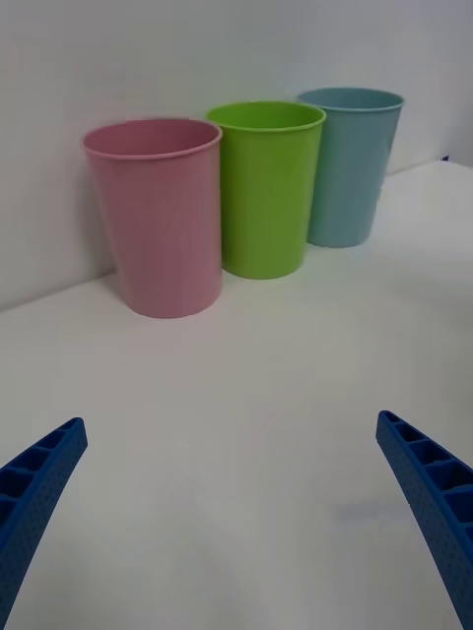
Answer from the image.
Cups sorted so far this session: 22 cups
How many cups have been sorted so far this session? 22 cups
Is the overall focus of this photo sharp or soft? Soft
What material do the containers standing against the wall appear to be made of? Plastic
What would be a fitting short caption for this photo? Three colourful cups by a wall
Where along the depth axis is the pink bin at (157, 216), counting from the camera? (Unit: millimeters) 440mm
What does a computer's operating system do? It manages the computer's hardware and lets other programs run on it.
